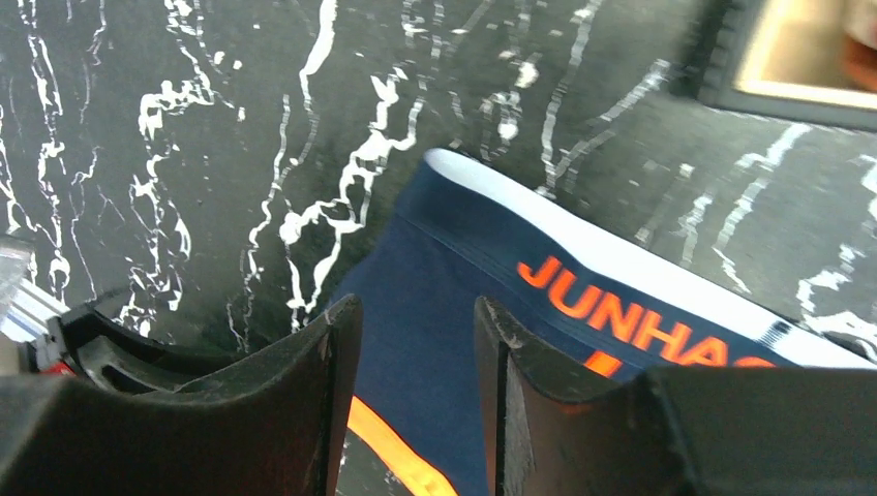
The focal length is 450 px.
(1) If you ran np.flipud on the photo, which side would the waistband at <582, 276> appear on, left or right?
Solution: right
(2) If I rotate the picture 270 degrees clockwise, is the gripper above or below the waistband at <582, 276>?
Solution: below
